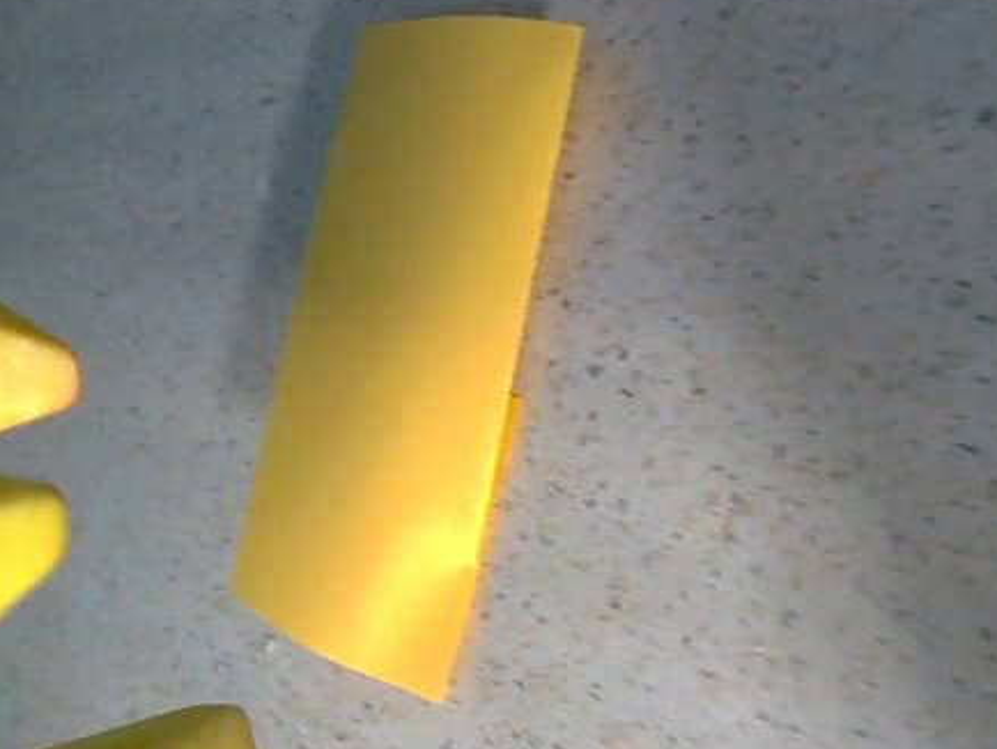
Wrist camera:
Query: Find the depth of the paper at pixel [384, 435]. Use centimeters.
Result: Approximately 26 cm.
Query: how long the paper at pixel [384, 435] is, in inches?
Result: My estimate is 7 in.
